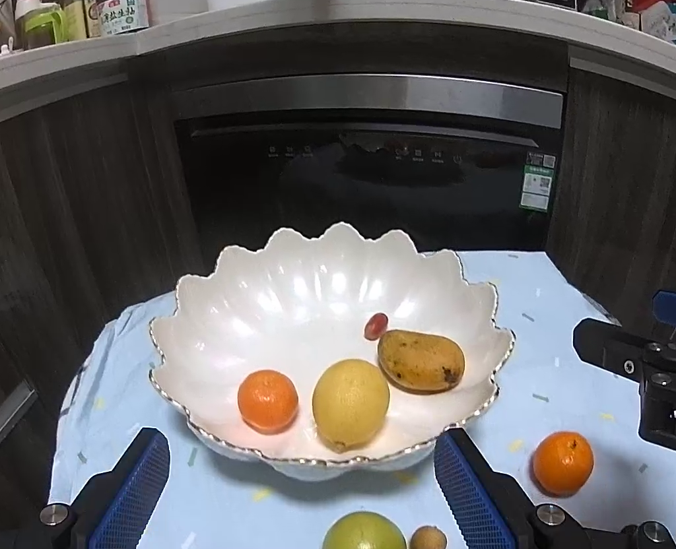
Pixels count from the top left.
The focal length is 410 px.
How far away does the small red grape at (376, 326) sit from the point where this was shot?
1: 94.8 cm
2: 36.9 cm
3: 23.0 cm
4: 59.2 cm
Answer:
2
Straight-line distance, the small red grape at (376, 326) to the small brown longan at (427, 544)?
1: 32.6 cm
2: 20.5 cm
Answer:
2
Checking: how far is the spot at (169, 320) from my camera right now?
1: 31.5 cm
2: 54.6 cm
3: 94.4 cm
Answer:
1
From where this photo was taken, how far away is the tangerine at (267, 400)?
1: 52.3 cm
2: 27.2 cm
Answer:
2
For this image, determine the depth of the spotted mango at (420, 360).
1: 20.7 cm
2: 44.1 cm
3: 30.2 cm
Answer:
3
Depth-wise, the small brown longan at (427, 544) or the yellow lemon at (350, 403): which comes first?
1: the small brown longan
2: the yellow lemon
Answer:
1
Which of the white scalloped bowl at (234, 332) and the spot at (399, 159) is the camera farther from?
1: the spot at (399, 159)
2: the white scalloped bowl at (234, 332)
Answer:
1
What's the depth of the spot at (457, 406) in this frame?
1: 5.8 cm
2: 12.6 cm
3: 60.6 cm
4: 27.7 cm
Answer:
4
